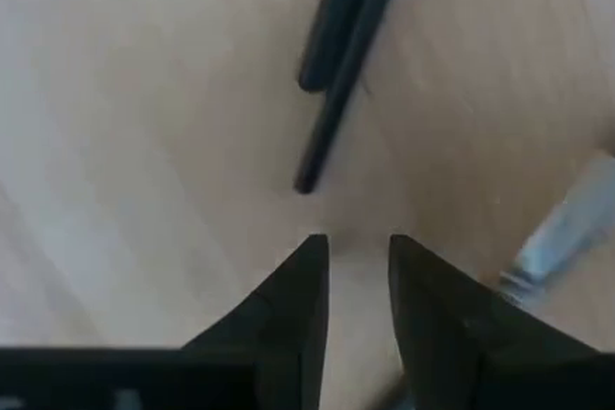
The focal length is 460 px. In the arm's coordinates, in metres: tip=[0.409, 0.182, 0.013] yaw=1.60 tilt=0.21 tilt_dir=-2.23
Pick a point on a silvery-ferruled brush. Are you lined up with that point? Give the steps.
Silvery-ferruled brush: pixel (580, 215)
Spot straight below the gripper: (362, 265)
Gap right in the picture: about 0.046 m
Gap up in the picture: about 0.015 m
Picture right, in the arm's axes = (cos(yaw), sin(yaw)) = (cos(1.60), sin(1.60)) = (-0.029, 1.000)
Picture up, in the arm's axes = (-sin(yaw), cos(yaw)) = (-1.000, -0.029)
Move = gap right * picture right + gap up * picture up = 0.046 * (-0.029, 1.000) + 0.015 * (-1.000, -0.029) = (-0.016, 0.046) m
New position = tip + move = (0.409, 0.182) + (-0.016, 0.046) = (0.393, 0.228) m
Length of the move = sqrt((-0.016)^2 + 0.046^2) = 0.049 m
Lined up (within 0.02 m)? 0.049 >= 0.02, so no
